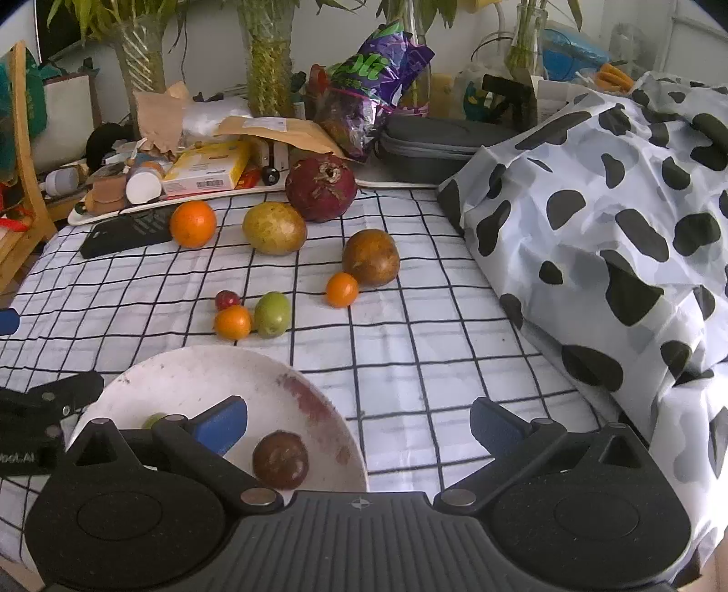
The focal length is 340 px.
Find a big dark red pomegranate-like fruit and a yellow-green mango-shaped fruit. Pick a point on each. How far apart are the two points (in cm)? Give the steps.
Big dark red pomegranate-like fruit: pixel (321, 186), depth ≈ 32.1 cm
Yellow-green mango-shaped fruit: pixel (275, 228), depth ≈ 29.5 cm
Difference across the image ≈ 6.3 cm
Depth difference = 32.1 - 29.5 = 2.6 cm
Straight-line distance = √(difference across the image² + depth difference²) = √(6.3² + 2.6²) = 6.8 cm
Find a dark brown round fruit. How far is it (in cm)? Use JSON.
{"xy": [280, 460], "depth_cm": 17.4}
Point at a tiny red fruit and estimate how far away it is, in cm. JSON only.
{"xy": [227, 298], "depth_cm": 26.8}
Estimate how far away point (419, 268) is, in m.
0.32
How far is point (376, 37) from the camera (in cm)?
34.1
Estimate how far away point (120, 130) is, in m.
0.63
